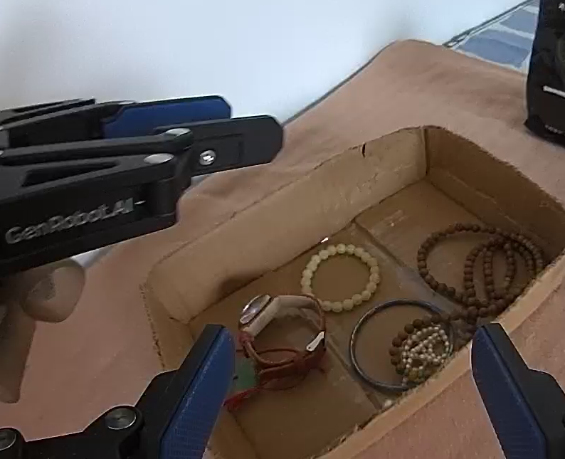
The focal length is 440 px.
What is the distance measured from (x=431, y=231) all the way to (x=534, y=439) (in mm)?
271

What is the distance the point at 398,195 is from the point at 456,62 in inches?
10.43

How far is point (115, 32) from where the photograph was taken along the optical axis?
1.131ft

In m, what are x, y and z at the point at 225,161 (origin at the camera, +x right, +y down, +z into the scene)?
(-0.020, -0.024, 0.152)

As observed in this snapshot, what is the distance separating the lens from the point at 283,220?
0.329 meters

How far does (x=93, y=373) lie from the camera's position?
32.1 centimetres

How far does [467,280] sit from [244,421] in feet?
0.579

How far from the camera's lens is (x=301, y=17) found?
455mm

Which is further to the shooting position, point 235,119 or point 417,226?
point 417,226

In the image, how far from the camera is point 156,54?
38.0cm

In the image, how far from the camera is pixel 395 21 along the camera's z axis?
1.788ft

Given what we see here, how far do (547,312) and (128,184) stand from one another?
0.900ft

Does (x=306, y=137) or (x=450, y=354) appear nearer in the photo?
(x=450, y=354)

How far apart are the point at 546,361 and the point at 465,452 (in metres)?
0.080

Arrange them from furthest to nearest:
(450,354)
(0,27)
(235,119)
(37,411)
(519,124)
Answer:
(519,124), (37,411), (0,27), (450,354), (235,119)

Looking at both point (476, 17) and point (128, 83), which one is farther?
point (476, 17)

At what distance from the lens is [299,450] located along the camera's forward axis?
241mm

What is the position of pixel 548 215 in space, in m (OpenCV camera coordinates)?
(0.174, -0.008, 0.251)

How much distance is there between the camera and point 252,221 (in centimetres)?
31.7

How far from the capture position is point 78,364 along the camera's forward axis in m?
0.331

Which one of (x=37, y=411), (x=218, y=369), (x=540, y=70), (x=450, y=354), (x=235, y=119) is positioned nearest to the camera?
(x=218, y=369)

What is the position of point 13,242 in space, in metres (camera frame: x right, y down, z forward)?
(-0.063, 0.003, 0.088)

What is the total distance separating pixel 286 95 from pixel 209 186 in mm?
145
